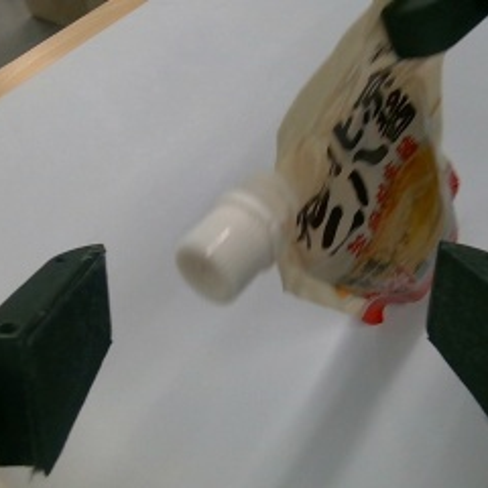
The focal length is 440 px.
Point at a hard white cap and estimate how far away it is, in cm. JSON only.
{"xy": [230, 247], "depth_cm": 9.6}
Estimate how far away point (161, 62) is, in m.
0.395
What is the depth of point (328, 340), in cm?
21.9
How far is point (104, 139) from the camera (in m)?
0.340
